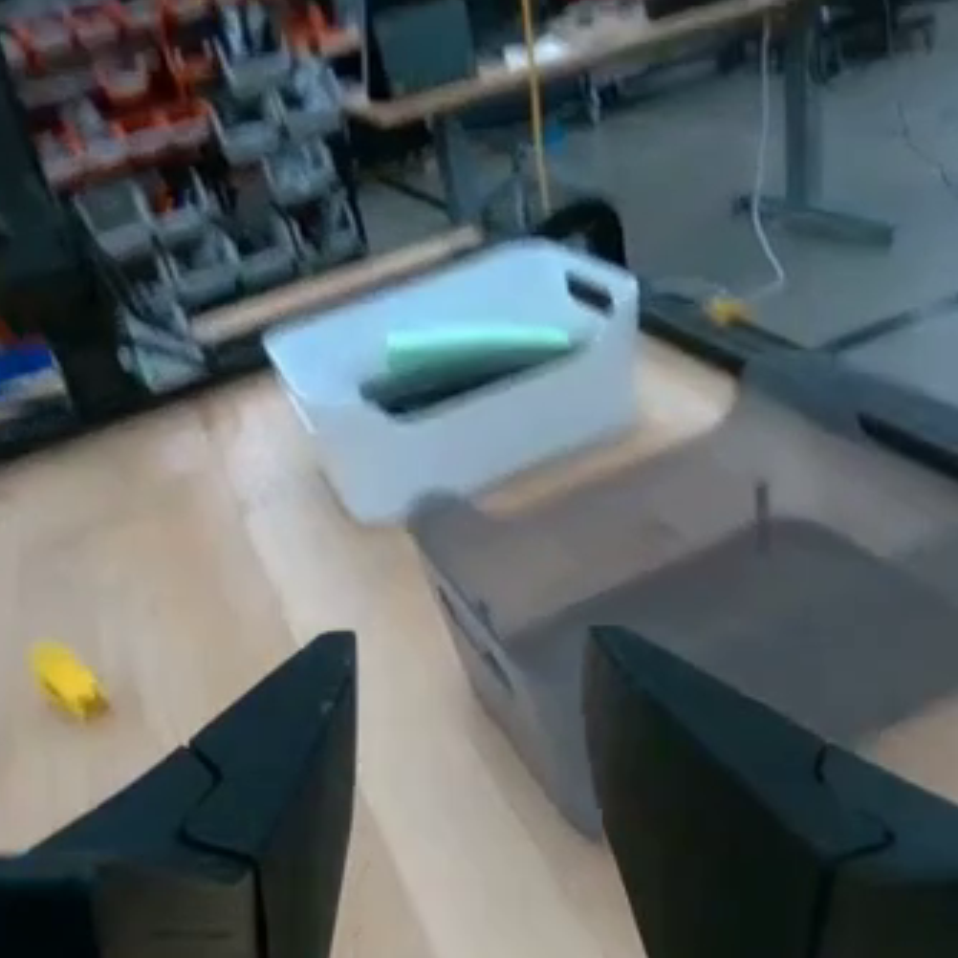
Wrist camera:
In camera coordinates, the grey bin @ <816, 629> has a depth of 11.1 in.
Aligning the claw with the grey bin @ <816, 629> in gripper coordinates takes 4.9 in to the right and 3.2 in down.
